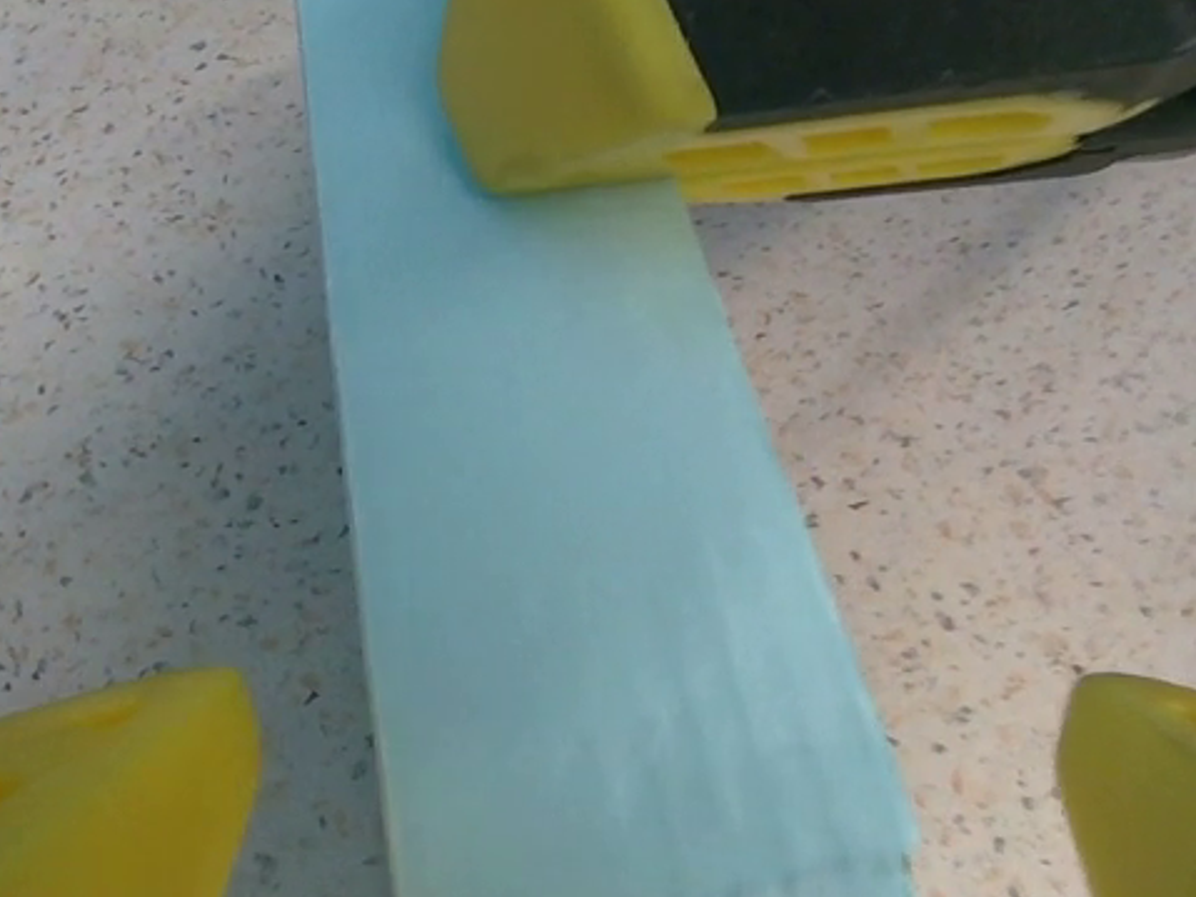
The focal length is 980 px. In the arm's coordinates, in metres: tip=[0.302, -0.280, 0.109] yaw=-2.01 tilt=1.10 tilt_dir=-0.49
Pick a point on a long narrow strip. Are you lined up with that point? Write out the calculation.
Long narrow strip: at (568, 518)
Going straight down, the gripper lands at: (654, 723)
Error right in the image ≈ -0.010 m
Error up in the image ≈ 0.012 m
Image right, in the arm's axes = (cos(yaw), sin(yaw)) = (cos(-2.01), sin(-2.01)) = (-0.425, -0.905)
Image up, in the arm's axes = (-sin(yaw), cos(yaw)) = (0.905, -0.425)
Move = error right × image right + error up × image up = -0.010 × (-0.425, -0.905) + 0.012 × (0.905, -0.425) = (0.015, 0.004) m
Goal = tip + move = (0.302, -0.280) + (0.015, 0.004) = (0.317, -0.276) m
Distance to move = √(0.015² + 0.004²) = 0.016 m
Lined up (within 0.02 m)? 0.016 < 0.02, so yes
